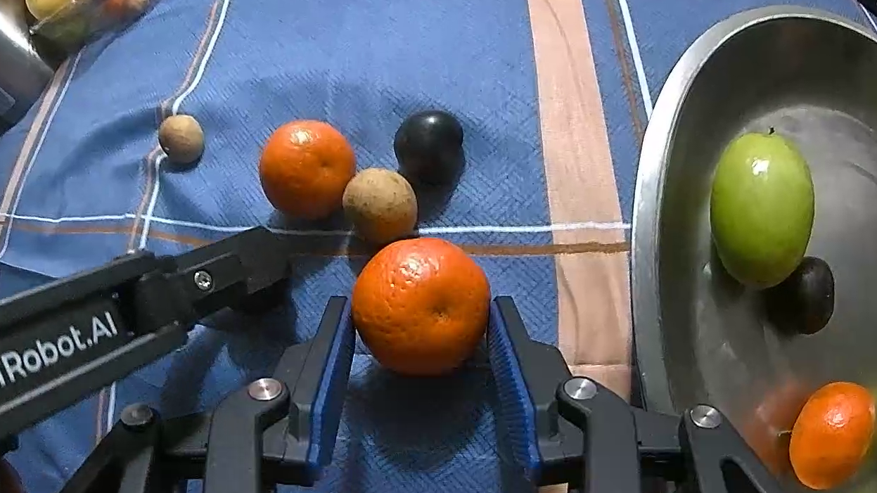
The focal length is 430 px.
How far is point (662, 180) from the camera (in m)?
0.111
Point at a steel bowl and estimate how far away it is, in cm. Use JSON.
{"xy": [651, 165], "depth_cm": 11.3}
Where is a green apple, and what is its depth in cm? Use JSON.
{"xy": [762, 207], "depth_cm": 9.7}
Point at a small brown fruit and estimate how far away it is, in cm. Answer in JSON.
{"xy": [181, 138], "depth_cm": 19.0}
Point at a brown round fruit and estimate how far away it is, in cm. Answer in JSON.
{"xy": [380, 205], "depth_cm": 14.2}
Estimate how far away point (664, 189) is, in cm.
11.0
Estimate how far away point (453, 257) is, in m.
0.120
